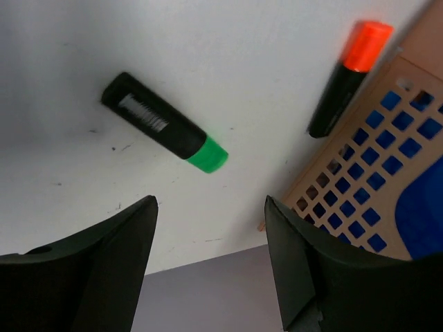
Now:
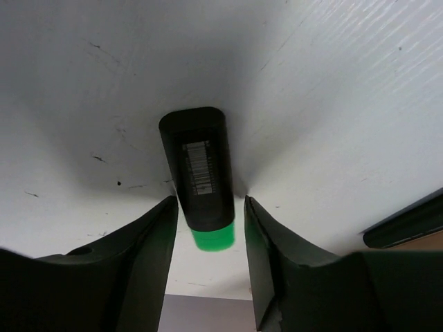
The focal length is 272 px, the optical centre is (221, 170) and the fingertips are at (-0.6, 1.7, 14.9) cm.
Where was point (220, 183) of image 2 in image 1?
[169, 113]
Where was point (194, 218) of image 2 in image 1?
[177, 148]
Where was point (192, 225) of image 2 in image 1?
[181, 155]
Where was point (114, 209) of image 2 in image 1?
[119, 177]
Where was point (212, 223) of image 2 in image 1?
[193, 145]
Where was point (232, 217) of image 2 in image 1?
[203, 132]
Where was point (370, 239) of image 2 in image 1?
[314, 131]
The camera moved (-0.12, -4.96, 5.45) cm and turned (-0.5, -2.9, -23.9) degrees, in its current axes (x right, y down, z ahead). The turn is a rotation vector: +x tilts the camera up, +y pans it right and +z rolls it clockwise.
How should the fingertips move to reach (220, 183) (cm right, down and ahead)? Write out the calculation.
Match in image 1: (169, 113)
Lens distortion: small
Without the rotation = (169, 113) rotated by (0.5, 2.9, 23.9) degrees = (210, 98)
Shift in y = 98 - 183 = -85 px
Pixels from centre = 98 - 170 = -72 px
Depth = (focal length * move down - pixels from centre * move ahead) / shift = (272 * (-4.96) - (-72) * 5.45) / (-85) = (-1349.12 - (-392.4)) / (-85) = -956.72 / (-85) = 11.3 cm
Right of the camera = (x - centre x) * depth / focal length = (220 - 221) * 11.3 / 272 = 0.0 cm
Down from the camera = (y - centre y) * depth / focal length = (183 - 170) * 11.3 / 272 = 0.5 cm
From the fingertips = (right, down, depth) - fingertips = (0.0, 0.5, 11.3) - (-0.6, 1.7, 14.9) = (0.6, -1.2, -3.6) cm
If I closed now, would that point be between the fingertips? no
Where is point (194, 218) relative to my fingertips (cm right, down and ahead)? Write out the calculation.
Match in image 1: (177, 148)
Lens distortion: small
Without the rotation = (177, 148) rotated by (0.5, 2.9, 23.9) degrees = (204, 133)
Shift in y = 133 - 218 = -85 px
Pixels from centre = 133 - 170 = -37 px
Depth = (focal length * move down - pixels from centre * move ahead) / shift = (272 * (-4.96) - (-37) * 5.45) / (-85) = (-1349.12 - (-201.65)) / (-85) = -1147.47 / (-85) = 13.5 cm
Right of the camera = (x - centre x) * depth / focal length = (194 - 221) * 13.5 / 272 = -1.3 cm
Down from the camera = (y - centre y) * depth / focal length = (218 - 170) * 13.5 / 272 = 2.4 cm
From the fingertips = (right, down, depth) - fingertips = (-1.3, 2.4, 13.5) - (-0.6, 1.7, 14.9) = (-0.7, 0.7, -1.4) cm
If I closed now, would that point be between the fingertips? yes
